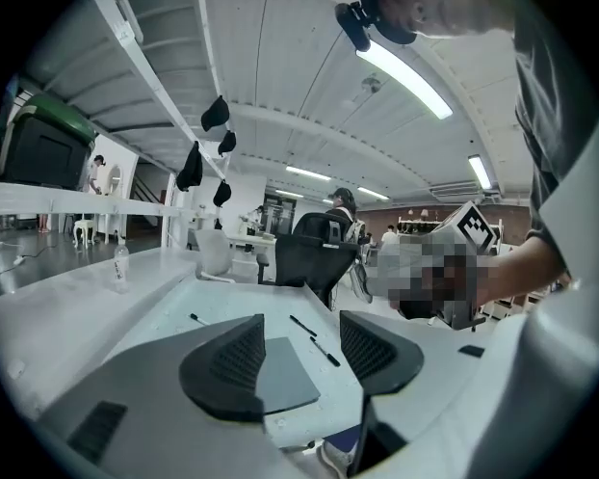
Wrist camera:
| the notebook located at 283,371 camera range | 0.287 m |
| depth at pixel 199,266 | 1.025 m |
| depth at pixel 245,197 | 4.619 m |
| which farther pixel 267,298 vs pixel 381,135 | pixel 381,135 |
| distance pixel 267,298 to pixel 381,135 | 3.037 m |
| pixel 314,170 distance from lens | 4.202 m |
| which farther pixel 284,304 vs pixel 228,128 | pixel 228,128 |
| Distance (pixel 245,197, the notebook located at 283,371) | 5.009 m |
